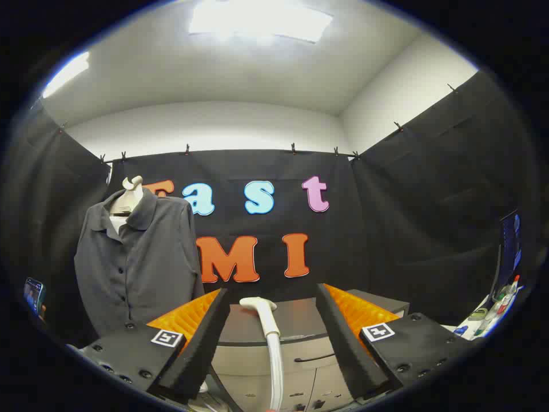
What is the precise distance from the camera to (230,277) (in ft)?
3.454

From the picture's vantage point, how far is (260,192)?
4.266 feet

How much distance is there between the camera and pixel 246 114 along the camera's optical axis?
2.012 meters

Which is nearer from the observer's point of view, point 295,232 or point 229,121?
point 295,232

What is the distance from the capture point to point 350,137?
2.204 meters

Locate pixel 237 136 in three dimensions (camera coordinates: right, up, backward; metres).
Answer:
(-0.385, 0.848, -1.835)

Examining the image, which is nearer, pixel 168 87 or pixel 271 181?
pixel 271 181

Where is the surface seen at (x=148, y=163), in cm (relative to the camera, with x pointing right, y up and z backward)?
(-99.6, 40.3, -121.8)

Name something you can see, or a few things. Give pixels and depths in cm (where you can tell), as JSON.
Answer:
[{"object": "screen", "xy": [510, 240]}, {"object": "white garment steamer", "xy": [271, 335], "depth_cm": 31.2}, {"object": "dark grey button-up shirt", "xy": [137, 257], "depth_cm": 39.1}, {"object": "phone", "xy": [34, 295]}, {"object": "cabinet", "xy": [300, 349], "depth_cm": 30.1}, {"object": "pale mannequin bust", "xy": [127, 197], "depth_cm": 47.3}]

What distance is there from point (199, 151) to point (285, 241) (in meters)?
1.023

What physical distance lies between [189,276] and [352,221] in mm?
1263

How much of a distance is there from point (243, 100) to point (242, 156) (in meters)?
1.376

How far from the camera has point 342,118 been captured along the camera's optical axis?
2.351 meters

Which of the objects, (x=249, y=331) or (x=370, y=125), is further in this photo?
(x=370, y=125)

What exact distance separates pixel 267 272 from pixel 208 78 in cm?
240.2

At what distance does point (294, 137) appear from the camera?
2027 millimetres

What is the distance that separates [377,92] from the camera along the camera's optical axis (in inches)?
61.40

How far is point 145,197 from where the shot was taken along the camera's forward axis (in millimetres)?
457
